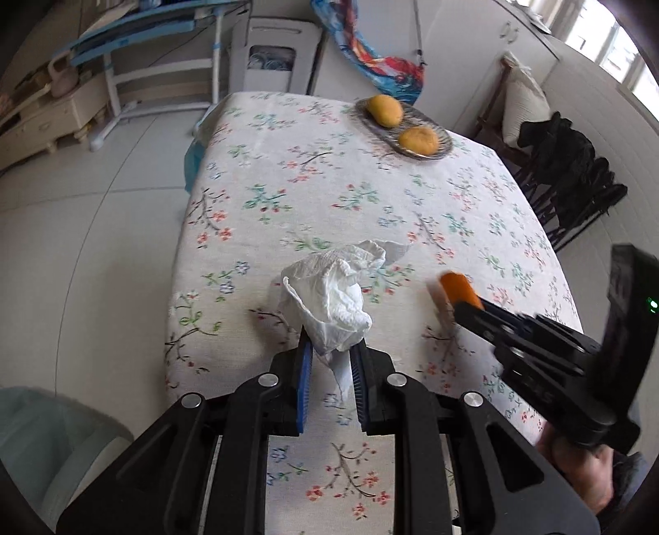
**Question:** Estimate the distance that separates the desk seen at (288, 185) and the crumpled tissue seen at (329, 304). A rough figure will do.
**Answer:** 143mm.

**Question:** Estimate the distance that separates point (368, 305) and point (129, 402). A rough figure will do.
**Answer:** 603mm.

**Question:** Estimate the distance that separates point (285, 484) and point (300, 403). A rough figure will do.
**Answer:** 86mm.

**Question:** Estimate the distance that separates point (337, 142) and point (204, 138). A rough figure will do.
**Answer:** 217mm.

